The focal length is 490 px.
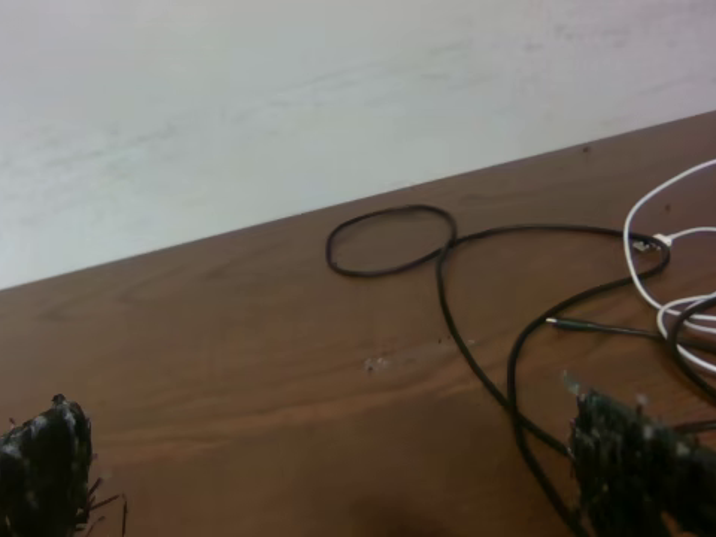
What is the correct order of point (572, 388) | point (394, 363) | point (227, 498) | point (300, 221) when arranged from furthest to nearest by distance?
point (300, 221) > point (394, 363) > point (572, 388) > point (227, 498)

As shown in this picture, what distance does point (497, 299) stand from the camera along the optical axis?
1.295ft

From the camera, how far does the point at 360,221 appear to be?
0.565 meters

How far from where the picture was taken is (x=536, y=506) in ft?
0.810

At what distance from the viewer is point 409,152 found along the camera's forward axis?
1.976 ft

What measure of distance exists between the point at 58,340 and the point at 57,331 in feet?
0.065

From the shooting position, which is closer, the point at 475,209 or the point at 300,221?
the point at 475,209

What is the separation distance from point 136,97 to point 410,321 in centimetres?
39.9

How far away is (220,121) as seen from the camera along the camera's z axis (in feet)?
1.813

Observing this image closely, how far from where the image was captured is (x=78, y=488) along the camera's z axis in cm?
8.7

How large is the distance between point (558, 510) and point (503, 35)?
0.494 metres

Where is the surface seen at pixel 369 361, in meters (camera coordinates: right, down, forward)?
(0.008, 0.069, 0.360)

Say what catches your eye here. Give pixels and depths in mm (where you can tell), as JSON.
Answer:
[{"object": "pale wall", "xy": [221, 103], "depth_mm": 543}, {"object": "black cord", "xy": [393, 215]}]

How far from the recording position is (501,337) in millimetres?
355

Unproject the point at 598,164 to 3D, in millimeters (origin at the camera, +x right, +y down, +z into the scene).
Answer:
(272, -118, 568)

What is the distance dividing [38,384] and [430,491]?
360 millimetres

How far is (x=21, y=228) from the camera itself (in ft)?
1.908

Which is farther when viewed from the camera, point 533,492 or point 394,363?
point 394,363
